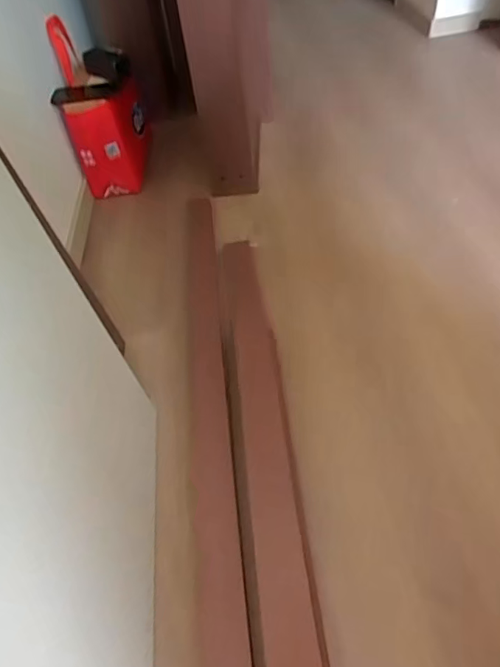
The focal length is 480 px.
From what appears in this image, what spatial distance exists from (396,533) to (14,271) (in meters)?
0.73

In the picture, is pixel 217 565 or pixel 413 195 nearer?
pixel 217 565

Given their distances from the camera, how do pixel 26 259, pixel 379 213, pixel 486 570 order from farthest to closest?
pixel 379 213, pixel 26 259, pixel 486 570

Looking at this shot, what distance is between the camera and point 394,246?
1.56 meters

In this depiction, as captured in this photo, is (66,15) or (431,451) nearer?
(431,451)

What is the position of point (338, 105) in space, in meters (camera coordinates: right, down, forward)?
(0.255, -0.660, 1.389)

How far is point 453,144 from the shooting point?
1.35 meters

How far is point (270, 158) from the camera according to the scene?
1.56m

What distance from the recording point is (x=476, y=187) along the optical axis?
1364 millimetres

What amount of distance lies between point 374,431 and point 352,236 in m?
0.98

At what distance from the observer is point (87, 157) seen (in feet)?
4.51

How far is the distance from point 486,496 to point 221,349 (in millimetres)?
498

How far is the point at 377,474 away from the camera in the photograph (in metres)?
0.72

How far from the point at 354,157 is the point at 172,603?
4.176 feet

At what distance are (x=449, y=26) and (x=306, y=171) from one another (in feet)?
3.46

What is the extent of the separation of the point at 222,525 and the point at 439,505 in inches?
12.91

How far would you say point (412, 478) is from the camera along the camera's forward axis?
0.70m

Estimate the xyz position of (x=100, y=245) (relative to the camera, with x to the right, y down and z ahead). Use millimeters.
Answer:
(-427, -252, 1375)

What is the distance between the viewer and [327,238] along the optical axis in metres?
1.58

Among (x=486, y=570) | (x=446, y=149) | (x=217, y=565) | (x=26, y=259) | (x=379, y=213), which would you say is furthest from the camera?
(x=379, y=213)

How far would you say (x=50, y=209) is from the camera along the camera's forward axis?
1324 mm

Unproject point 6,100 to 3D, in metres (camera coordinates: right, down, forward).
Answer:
(-0.634, -0.606, 1.251)

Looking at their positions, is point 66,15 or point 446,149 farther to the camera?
point 66,15
